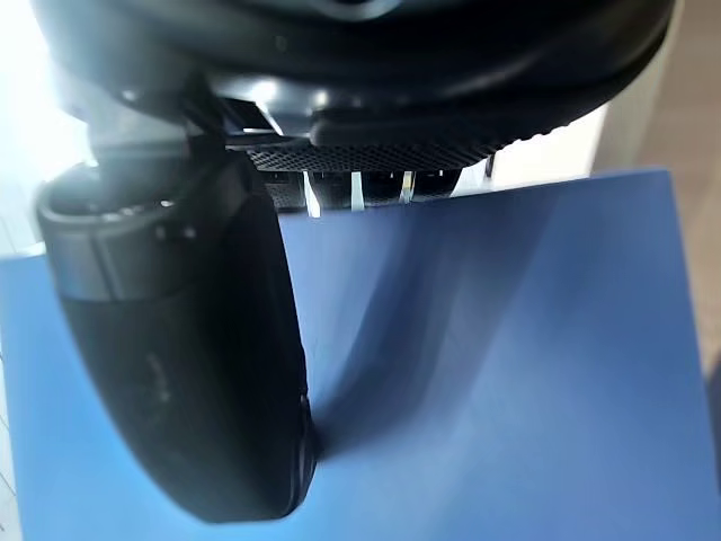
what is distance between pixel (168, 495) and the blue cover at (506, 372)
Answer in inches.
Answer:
roughly 4 in
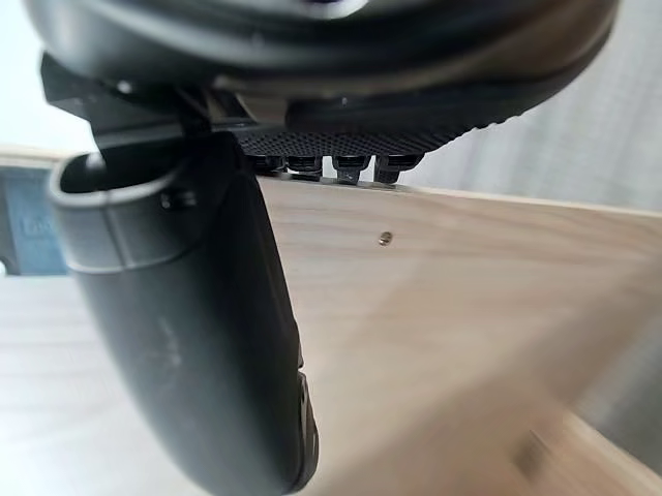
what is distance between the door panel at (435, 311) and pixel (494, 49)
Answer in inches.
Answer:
roughly 7 in
